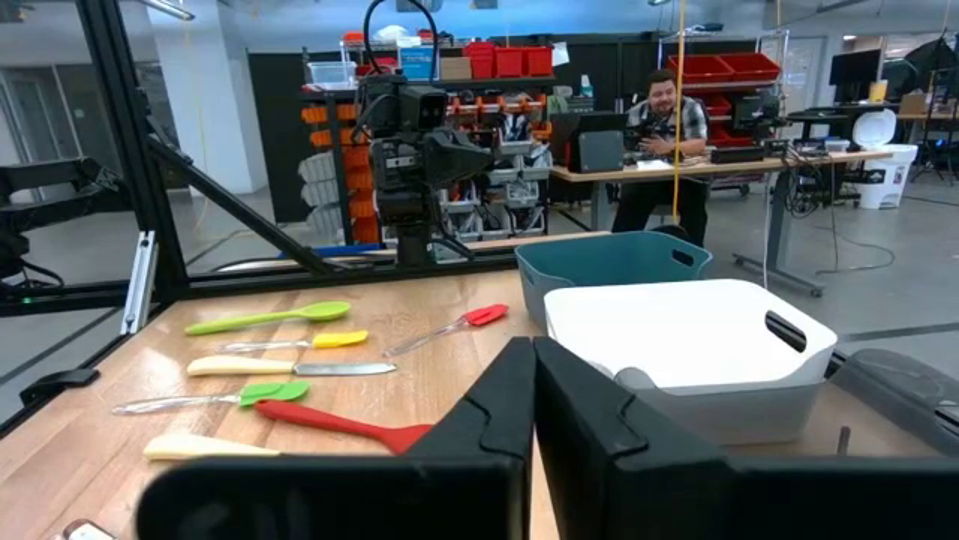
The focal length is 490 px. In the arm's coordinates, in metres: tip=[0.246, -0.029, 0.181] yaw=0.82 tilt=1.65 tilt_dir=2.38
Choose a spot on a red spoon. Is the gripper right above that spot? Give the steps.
Red spoon: pixel (397, 437)
Going straight down, the gripper lands: below the image
Offset right in the image: about -0.089 m
Offset up in the image: about 0.235 m
Image right, in the arm's axes = (cos(yaw), sin(yaw)) = (cos(0.82), sin(0.82)) = (0.682, 0.731)
Image up, in the arm's axes = (-sin(yaw), cos(yaw)) = (-0.731, 0.682)
Move = offset right * image right + offset up * image up = -0.089 * (0.682, 0.731) + 0.235 * (-0.731, 0.682) = (-0.232, 0.095) m
Goal = tip + move = (0.246, -0.029) + (-0.232, 0.095) = (0.014, 0.066) m
Distance to move = sqrt((-0.232)^2 + 0.095^2) = 0.251 m
Lined up (within 0.02 m)? 0.251 >= 0.02, so no
